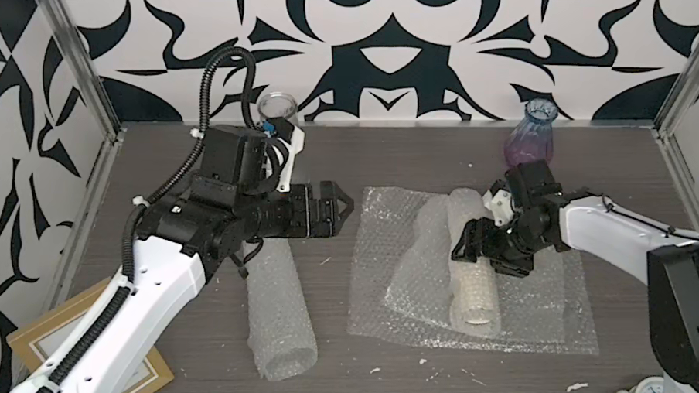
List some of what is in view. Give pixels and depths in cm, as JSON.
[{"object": "left bubble-wrapped roll", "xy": [278, 317], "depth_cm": 86.2}, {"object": "wooden picture frame", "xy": [151, 377], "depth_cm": 86.4}]
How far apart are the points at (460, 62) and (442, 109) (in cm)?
12.3
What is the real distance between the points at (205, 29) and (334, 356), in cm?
63.4
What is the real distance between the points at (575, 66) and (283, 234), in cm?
76.7
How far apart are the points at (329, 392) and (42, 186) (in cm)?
60.3
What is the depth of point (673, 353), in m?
0.549
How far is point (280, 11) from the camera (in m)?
1.064
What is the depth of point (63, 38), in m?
1.071
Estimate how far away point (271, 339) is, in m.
0.847
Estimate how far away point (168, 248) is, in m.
0.528
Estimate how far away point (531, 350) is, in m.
0.922
